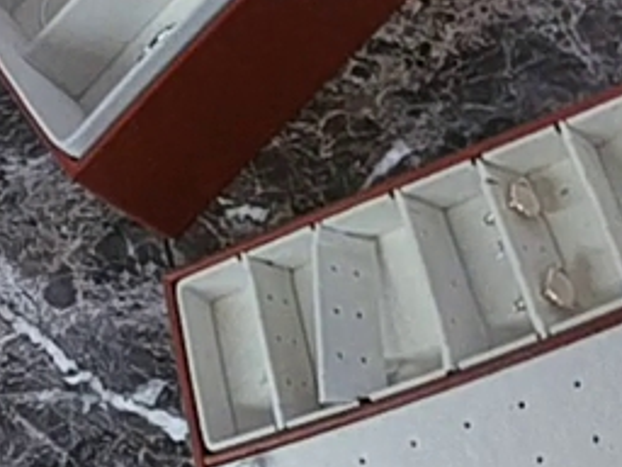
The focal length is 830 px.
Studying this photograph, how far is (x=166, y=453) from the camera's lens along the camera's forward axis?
26.0cm

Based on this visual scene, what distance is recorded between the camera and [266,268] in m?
0.243

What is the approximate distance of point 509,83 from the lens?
254 mm

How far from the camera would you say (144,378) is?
0.273 meters

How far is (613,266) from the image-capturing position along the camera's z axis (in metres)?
0.201

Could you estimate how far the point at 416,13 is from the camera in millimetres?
278

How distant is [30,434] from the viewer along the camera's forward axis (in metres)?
0.286

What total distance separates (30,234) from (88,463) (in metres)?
0.097

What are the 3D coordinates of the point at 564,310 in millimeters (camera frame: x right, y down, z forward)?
(64, 20, 204)

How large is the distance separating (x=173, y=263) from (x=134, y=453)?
66 mm

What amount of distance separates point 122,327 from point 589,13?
0.619ft

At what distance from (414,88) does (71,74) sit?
0.137 metres

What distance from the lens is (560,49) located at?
0.251 metres

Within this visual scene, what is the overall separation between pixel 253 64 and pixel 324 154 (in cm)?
3.9

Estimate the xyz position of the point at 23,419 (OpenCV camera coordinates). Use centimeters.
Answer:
(-10.6, 6.8, 29.0)

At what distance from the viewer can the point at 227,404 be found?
232mm

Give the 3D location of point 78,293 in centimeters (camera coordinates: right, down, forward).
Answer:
(-8.5, 2.2, 29.8)

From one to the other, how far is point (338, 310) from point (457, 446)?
5.1 centimetres
